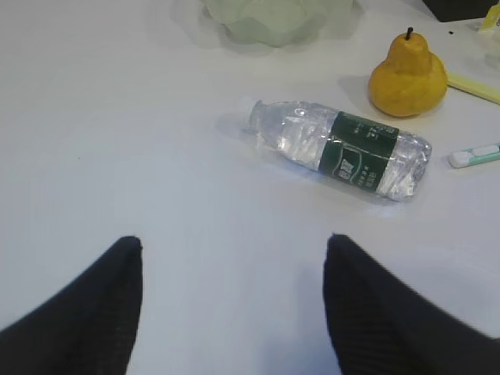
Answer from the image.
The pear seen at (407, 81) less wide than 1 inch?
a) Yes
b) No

b

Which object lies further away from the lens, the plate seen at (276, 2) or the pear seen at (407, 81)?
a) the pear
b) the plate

b

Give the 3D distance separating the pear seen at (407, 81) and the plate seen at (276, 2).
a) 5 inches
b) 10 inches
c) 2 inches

b

